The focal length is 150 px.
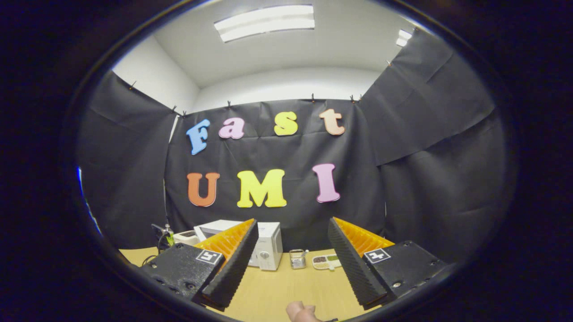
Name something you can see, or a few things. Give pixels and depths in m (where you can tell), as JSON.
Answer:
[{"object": "small glass jar", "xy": [297, 258]}, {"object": "dish", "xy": [326, 260], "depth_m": 0.580}, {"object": "microwave", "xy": [264, 244], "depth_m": 0.530}]

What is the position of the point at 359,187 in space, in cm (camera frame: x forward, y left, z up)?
(92.4, -50.9, -18.5)

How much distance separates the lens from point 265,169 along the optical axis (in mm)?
1019

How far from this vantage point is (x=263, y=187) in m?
0.978

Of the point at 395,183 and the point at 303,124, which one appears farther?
the point at 303,124

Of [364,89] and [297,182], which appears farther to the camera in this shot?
[364,89]

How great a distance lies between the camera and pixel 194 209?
881mm

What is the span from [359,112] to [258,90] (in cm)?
118.8

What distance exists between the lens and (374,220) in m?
0.838

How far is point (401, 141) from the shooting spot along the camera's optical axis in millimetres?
670

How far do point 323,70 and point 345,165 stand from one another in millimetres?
1680

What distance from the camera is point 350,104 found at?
1110mm

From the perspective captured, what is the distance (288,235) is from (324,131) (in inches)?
35.55

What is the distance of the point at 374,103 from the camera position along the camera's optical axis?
87.8cm

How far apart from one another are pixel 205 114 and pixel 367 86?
1.993 meters

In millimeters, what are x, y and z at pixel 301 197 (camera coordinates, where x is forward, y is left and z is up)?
(936, -88, -256)

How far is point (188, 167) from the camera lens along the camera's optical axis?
3.184ft

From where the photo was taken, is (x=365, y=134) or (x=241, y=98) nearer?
(x=365, y=134)
